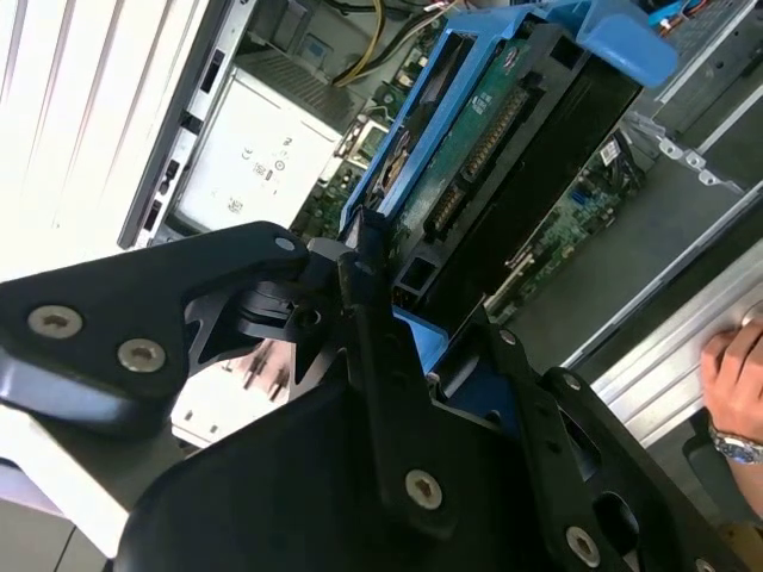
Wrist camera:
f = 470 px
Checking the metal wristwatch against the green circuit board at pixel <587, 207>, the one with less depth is the green circuit board.
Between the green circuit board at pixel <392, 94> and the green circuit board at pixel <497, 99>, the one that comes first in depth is the green circuit board at pixel <497, 99>.
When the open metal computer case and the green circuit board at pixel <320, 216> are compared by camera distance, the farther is the green circuit board.
